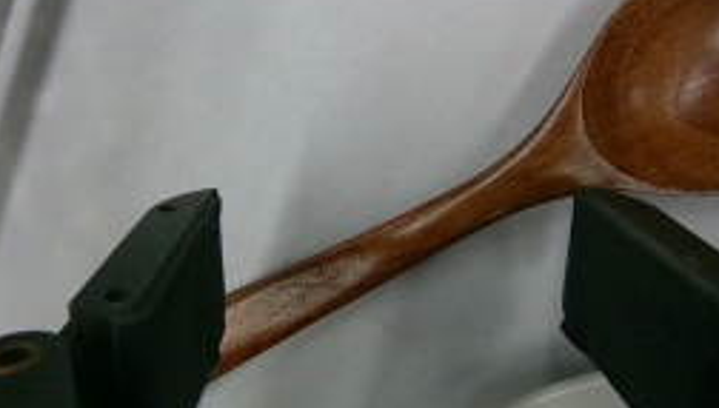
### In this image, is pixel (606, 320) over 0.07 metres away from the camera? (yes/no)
Yes.

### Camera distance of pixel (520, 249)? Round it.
Roughly 0.12 metres.

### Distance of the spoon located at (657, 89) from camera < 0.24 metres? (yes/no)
Yes.

